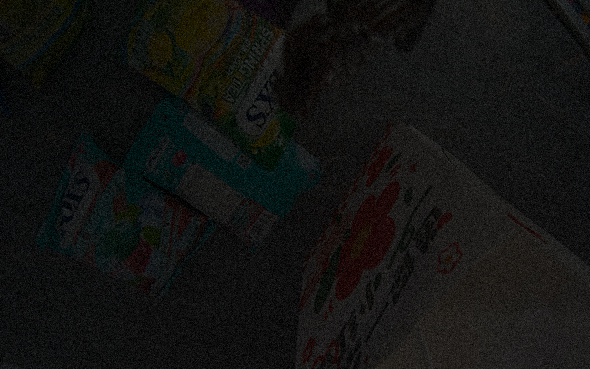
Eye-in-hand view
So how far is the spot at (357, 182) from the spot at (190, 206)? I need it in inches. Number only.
7.4
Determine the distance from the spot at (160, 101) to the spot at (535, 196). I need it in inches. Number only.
18.0
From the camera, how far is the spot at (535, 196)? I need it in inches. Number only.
16.5
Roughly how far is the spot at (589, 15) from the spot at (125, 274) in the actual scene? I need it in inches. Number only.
23.0
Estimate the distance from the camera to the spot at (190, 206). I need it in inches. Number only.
16.7
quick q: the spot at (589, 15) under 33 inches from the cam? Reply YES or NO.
YES
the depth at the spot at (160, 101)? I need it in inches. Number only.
15.6
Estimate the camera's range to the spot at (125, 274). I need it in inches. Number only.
16.9
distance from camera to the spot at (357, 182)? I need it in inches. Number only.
16.2
